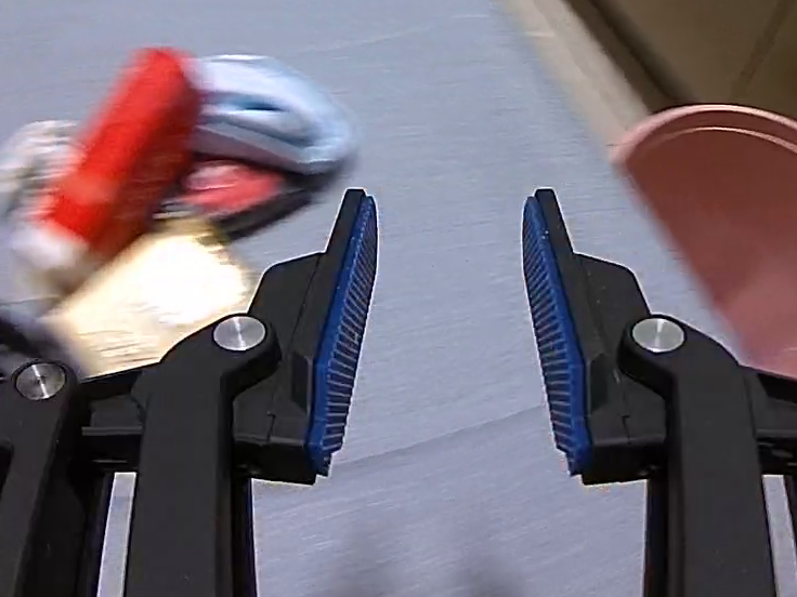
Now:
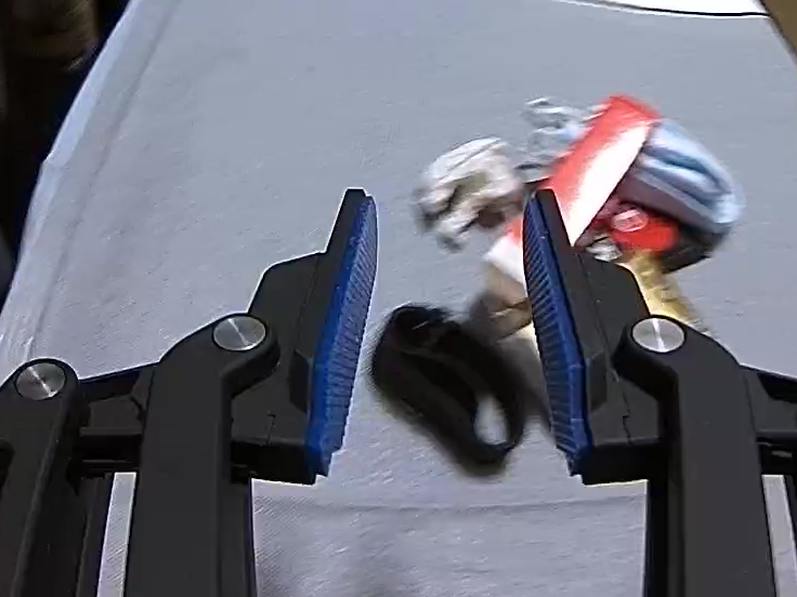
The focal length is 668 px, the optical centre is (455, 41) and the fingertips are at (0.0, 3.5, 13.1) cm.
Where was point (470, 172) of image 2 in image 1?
[26, 156]
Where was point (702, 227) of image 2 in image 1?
[298, 170]
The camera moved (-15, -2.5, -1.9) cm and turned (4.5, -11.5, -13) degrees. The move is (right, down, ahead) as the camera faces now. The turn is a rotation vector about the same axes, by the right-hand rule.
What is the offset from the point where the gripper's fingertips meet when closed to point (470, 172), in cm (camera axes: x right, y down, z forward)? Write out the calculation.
Same point in image 1: (26, 156)
Lens distortion: too large to triangulate
Depth ≈ 29.8 cm
Right of the camera = (x - centre x) · depth / focal length = (470 - 455) · 29.8 / 668 = 0.7 cm
Down from the camera = (y - centre y) · depth / focal length = (172 - 41) · 29.8 / 668 = 5.8 cm
Offset = (right, down, depth) - fingertips = (0.7, 5.8, 29.8) - (0.0, 3.5, 13.1) = (0.7, 2.3, 16.7) cm
If I closed now, would that point be between the fingertips? no
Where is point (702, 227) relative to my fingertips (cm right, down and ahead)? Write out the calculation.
Same point in image 1: (298, 170)
Lens distortion: too large to triangulate
Depth ≈ 31.7 cm
Right of the camera ≈ 12.7 cm
Down from the camera ≈ 9.6 cm
Offset = (right, down, depth) - fingertips = (12.7, 9.6, 31.7) - (0.0, 3.5, 13.1) = (12.7, 6.1, 18.6) cm
If I closed now, would that point be between the fingertips? no
